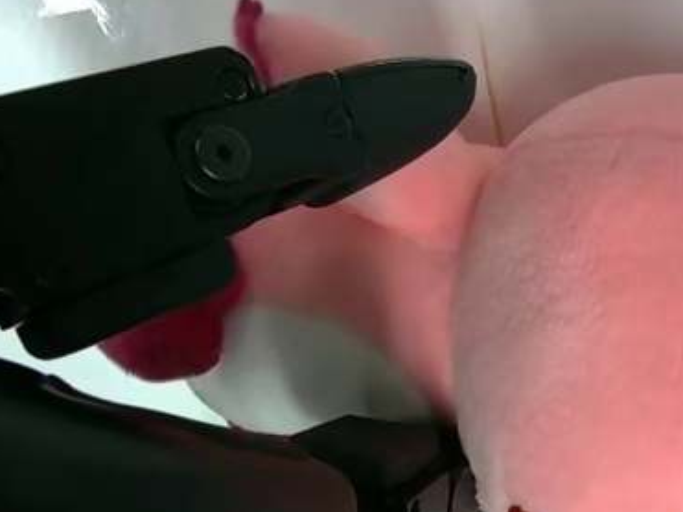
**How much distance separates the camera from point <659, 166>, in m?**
0.106 metres

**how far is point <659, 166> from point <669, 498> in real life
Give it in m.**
0.048 metres

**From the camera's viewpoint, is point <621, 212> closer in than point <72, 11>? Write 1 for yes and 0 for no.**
1

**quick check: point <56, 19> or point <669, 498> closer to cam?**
point <669, 498>

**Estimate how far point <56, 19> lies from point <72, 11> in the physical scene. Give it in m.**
0.006 metres

